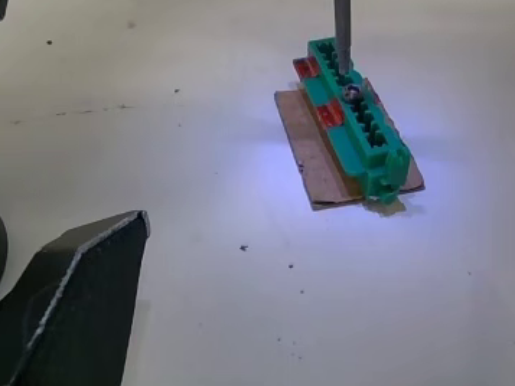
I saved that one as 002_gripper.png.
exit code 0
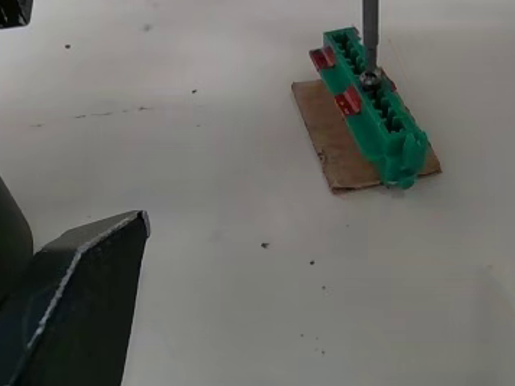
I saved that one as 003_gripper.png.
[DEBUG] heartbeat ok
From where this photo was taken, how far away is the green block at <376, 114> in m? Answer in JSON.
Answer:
{"estimate_m": 0.135}
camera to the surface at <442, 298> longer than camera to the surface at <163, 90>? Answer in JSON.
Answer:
{"estimate": false}
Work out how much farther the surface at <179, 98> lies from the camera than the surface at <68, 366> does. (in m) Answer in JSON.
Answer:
{"estimate_m": 0.093}
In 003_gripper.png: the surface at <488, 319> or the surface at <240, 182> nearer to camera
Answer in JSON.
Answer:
{"estimate": "surface at <488, 319>"}
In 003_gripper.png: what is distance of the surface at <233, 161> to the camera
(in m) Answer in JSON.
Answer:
{"estimate_m": 0.144}
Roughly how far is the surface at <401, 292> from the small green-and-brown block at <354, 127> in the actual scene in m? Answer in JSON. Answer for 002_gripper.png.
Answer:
{"estimate_m": 0.041}
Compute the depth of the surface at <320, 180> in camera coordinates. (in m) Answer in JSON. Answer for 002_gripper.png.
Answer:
{"estimate_m": 0.137}
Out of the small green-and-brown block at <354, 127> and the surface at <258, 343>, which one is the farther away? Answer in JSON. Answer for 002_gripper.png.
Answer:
{"estimate": "small green-and-brown block at <354, 127>"}
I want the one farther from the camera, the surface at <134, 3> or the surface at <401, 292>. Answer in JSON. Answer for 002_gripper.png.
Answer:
{"estimate": "surface at <134, 3>"}
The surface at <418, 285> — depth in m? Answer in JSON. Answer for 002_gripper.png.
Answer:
{"estimate_m": 0.117}
